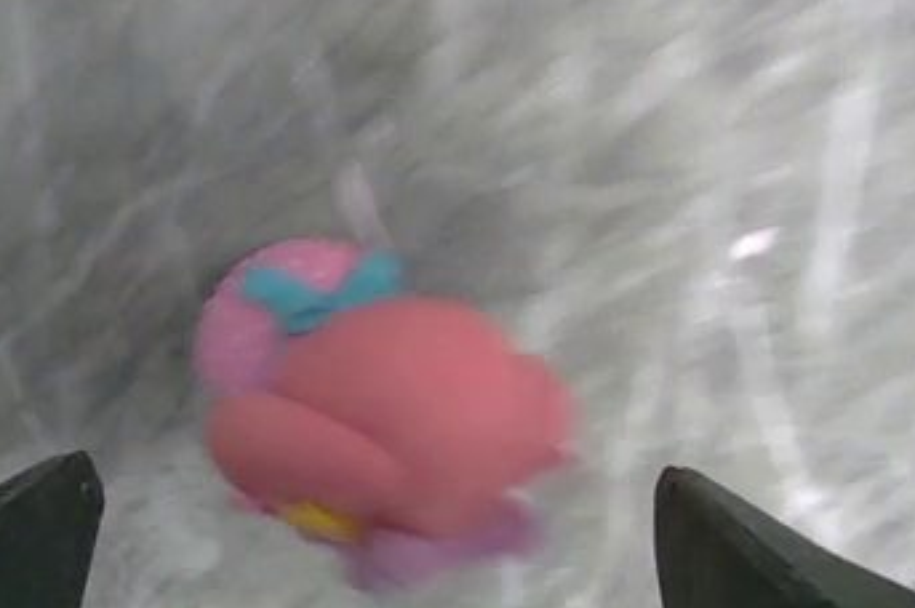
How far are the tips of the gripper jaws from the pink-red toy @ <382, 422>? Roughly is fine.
Approx. 1 cm.
